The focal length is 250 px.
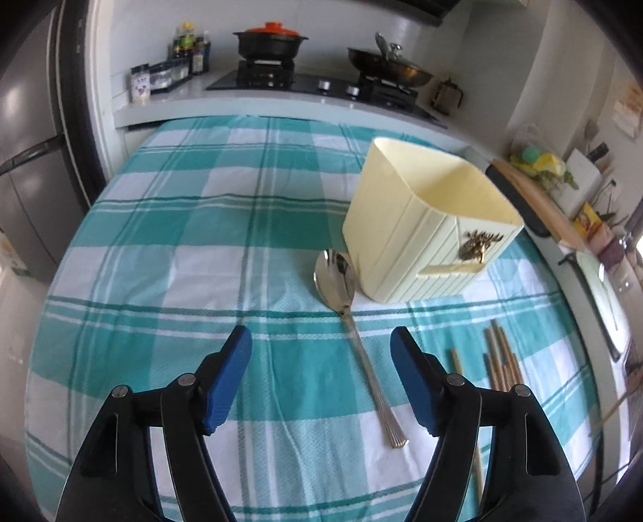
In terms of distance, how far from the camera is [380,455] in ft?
0.514

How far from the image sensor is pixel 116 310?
0.184 metres

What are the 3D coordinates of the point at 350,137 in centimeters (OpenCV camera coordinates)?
(7.1, -30.0, 52.0)

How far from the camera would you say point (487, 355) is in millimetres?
233

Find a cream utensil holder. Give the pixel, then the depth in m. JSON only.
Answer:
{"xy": [430, 225], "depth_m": 0.174}

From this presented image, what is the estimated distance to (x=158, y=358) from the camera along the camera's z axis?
0.171 m

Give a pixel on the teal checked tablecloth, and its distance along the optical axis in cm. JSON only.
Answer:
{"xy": [181, 225], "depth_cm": 26.7}

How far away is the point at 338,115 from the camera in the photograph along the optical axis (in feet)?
1.771

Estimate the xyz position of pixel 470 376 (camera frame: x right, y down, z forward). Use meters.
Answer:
(0.164, 0.120, 0.213)

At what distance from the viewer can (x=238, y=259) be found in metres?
0.254

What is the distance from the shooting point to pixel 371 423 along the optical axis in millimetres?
175

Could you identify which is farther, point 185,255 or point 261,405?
point 185,255

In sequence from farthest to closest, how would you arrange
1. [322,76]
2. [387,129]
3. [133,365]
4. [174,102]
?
[322,76] → [387,129] → [174,102] → [133,365]

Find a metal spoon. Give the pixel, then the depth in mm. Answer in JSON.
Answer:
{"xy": [346, 281], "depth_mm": 242}

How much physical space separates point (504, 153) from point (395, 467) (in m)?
1.055

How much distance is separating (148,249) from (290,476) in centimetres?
26.8

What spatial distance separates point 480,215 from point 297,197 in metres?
0.244

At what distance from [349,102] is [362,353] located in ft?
2.116

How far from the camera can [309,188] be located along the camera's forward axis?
356 mm

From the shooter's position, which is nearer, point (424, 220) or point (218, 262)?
point (424, 220)
